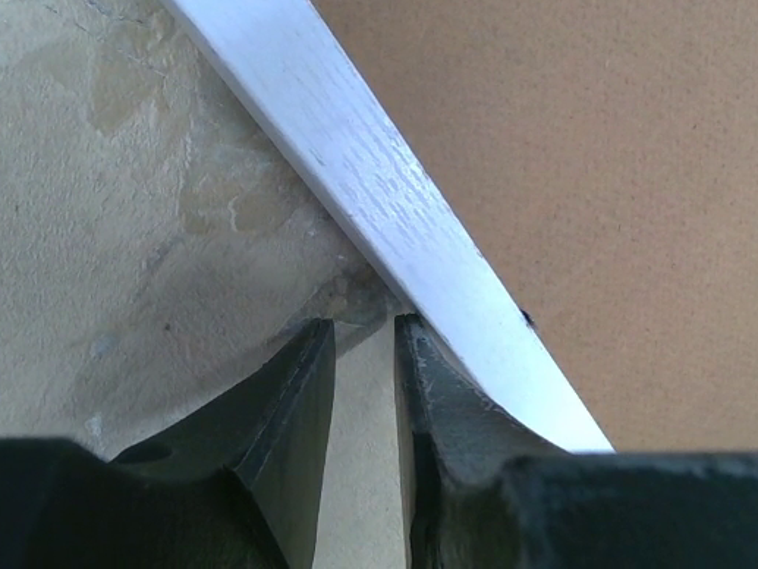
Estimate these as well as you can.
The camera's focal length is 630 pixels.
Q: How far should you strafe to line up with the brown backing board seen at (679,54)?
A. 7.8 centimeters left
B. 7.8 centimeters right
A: B. 7.8 centimeters right
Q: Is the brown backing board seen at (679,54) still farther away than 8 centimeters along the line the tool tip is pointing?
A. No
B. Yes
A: A. No
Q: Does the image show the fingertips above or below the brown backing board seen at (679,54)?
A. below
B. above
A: A. below
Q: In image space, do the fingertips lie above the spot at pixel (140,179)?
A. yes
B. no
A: B. no
